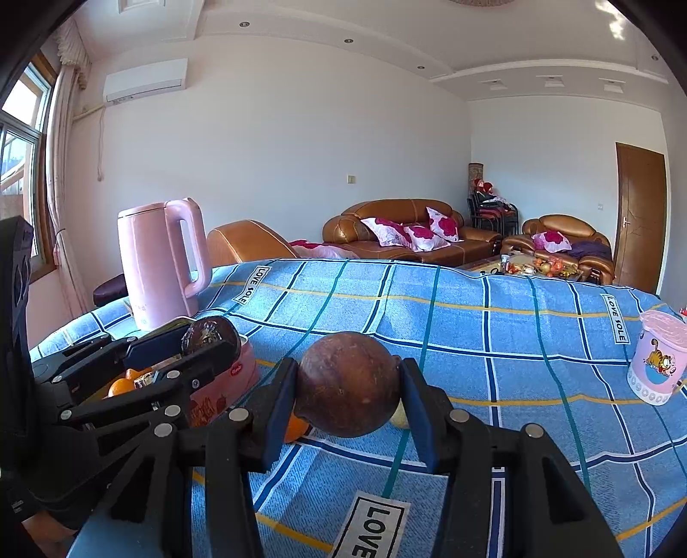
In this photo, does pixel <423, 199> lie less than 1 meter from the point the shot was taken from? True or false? false
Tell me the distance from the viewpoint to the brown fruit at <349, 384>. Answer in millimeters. I'd say 97 millimeters.
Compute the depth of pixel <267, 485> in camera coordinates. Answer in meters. About 0.146 meters.
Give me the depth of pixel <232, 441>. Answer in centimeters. The camera is 6.2 centimeters from pixel <232, 441>.
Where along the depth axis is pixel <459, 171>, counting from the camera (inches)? 142.3 inches from the camera.
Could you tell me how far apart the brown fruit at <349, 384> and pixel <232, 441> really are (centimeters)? roughly 4.9 centimeters
